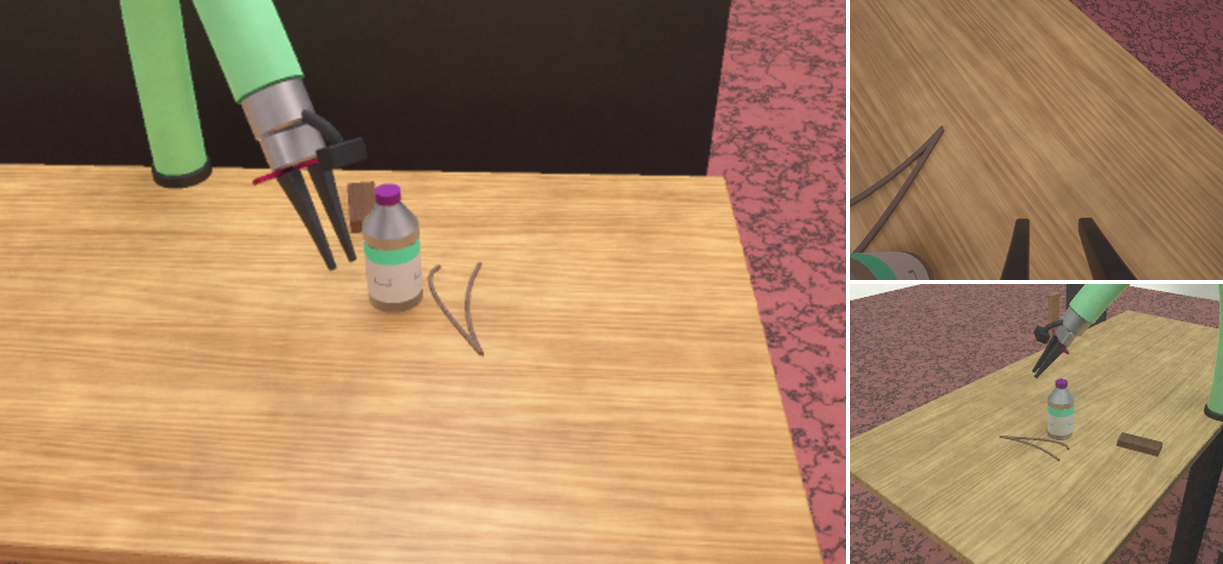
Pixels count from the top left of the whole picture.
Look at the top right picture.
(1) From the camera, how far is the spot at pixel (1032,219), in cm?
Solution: 22.3 cm.
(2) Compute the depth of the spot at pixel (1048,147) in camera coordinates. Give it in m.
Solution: 0.260 m.
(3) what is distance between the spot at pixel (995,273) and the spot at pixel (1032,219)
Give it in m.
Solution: 0.057 m.
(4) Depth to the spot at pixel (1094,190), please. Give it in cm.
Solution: 24.6 cm.
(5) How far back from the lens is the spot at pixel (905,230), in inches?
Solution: 8.0 in.
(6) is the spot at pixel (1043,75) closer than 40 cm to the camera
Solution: Yes.
